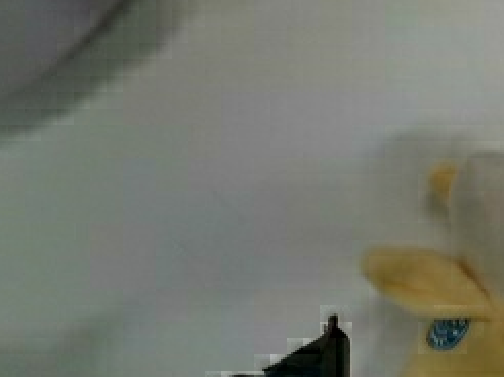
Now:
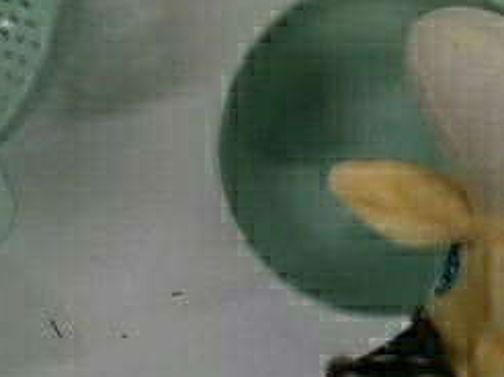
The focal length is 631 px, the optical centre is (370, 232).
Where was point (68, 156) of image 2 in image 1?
out of view
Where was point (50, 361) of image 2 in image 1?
out of view
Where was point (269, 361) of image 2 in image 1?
out of view
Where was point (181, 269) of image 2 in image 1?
out of view
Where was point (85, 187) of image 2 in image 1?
out of view
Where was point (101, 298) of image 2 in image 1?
out of view
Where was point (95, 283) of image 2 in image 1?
out of view
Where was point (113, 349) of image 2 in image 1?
out of view
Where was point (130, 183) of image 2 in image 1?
out of view
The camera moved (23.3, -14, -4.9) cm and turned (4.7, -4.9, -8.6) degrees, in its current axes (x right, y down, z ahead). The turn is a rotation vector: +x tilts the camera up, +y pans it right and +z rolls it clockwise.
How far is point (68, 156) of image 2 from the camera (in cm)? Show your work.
In image 1: out of view, so can't triangulate
Depth by eye: about 31.1 cm
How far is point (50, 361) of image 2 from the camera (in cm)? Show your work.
In image 1: out of view, so can't triangulate
Depth by eye: about 28.9 cm
